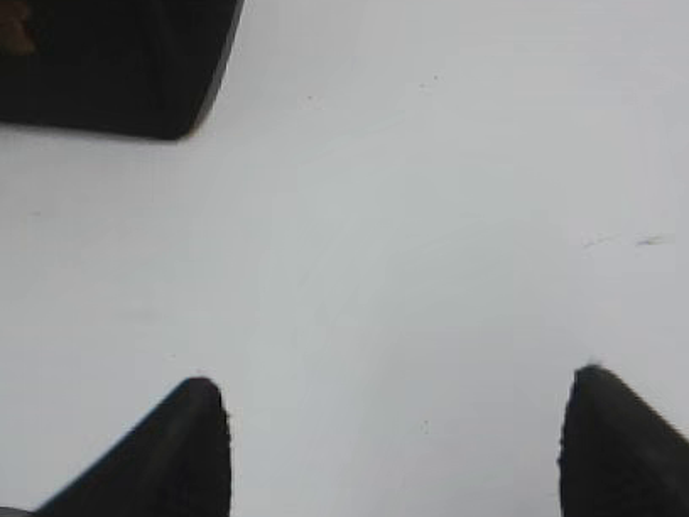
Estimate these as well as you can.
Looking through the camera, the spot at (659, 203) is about 16 inches away.
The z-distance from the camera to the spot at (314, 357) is 14 inches.
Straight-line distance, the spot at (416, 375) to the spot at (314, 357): 2 inches.
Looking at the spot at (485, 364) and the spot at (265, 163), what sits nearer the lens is the spot at (485, 364).
